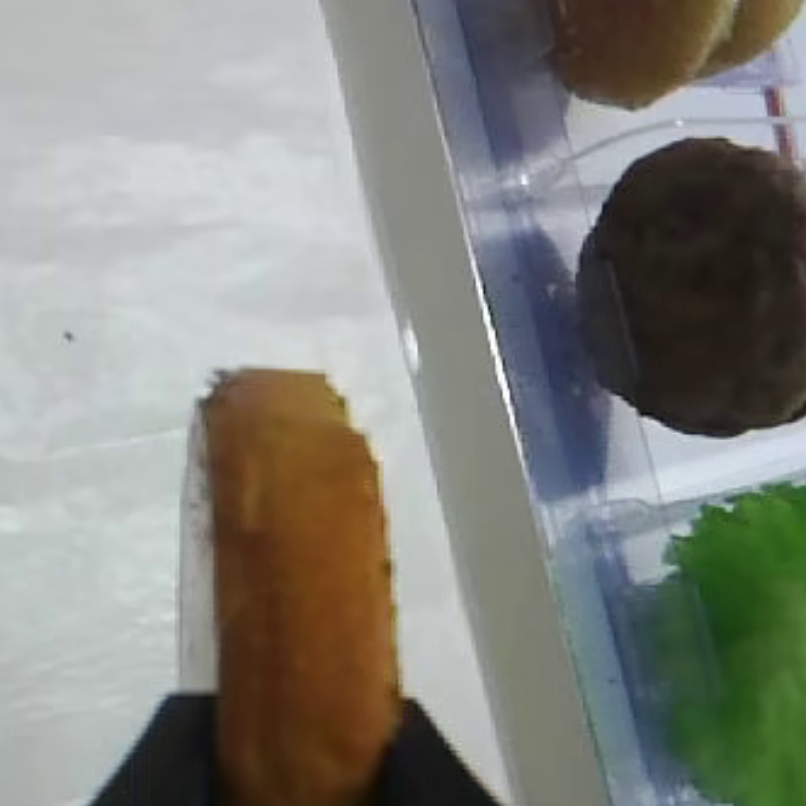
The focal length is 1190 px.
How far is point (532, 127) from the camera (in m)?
0.407
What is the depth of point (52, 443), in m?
0.292
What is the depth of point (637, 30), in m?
0.369
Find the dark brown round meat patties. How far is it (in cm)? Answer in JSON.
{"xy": [717, 282], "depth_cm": 34.0}
